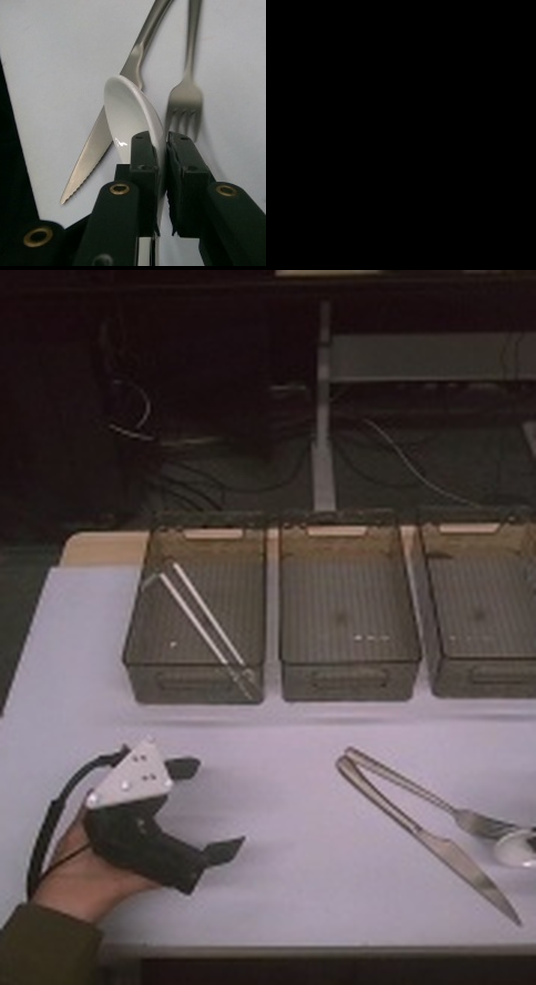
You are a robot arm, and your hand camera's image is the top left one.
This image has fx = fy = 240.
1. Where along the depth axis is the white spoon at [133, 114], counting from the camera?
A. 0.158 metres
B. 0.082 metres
A. 0.158 metres
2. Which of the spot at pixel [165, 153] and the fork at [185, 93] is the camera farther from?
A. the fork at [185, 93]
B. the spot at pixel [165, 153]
A. the fork at [185, 93]
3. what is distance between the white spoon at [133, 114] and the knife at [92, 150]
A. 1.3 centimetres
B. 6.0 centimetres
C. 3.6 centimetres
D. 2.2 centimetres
C. 3.6 centimetres
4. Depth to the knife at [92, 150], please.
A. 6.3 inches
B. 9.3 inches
A. 6.3 inches
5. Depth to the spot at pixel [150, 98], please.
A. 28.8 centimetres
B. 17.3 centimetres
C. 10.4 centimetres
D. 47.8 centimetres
B. 17.3 centimetres
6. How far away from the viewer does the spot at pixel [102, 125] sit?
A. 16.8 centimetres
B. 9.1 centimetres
A. 16.8 centimetres
